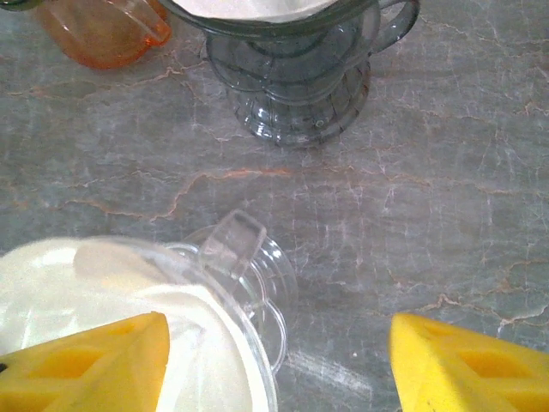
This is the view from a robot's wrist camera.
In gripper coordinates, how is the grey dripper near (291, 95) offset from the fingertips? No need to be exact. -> 1 cm right, 5 cm up, 11 cm forward.
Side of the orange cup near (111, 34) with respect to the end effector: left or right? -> Left.
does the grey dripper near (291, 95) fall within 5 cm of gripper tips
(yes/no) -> No.
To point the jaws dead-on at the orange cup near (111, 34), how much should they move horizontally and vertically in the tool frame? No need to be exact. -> 13 cm left, 8 cm up.
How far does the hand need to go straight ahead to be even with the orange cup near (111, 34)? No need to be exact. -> ~21 cm.
